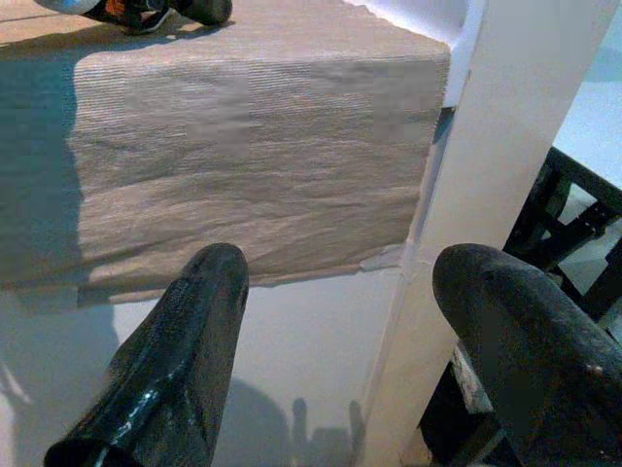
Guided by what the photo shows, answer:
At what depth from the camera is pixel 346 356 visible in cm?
46.4

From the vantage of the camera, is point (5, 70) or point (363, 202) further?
point (363, 202)

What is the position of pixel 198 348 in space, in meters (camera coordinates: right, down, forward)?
(-0.018, 0.020, 0.063)

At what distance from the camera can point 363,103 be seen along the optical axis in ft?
0.827

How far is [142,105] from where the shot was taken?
8.74 inches

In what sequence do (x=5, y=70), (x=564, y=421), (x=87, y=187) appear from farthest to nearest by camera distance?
(x=87, y=187), (x=5, y=70), (x=564, y=421)

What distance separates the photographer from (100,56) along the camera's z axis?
21.1cm

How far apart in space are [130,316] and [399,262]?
250 millimetres

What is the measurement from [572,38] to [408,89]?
0.120m

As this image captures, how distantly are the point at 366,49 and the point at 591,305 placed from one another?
0.347 metres

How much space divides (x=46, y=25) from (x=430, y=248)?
34.1cm

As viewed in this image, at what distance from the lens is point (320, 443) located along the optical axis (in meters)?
0.617

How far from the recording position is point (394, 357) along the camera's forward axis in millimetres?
486

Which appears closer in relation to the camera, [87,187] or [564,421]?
[564,421]

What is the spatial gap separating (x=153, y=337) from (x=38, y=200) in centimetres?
23.3

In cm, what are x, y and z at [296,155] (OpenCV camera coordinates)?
(-0.9, -5.0, 26.4)

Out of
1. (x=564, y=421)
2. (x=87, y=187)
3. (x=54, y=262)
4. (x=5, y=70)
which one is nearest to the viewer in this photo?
(x=564, y=421)

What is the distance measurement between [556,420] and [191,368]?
5.9 centimetres

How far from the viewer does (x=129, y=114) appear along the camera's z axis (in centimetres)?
22.3

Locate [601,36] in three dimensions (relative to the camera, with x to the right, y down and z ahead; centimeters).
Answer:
(19.8, -13.1, 26.4)

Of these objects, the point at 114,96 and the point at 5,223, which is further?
the point at 5,223

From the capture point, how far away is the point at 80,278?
0.296m

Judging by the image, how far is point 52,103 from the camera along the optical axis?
21.1cm
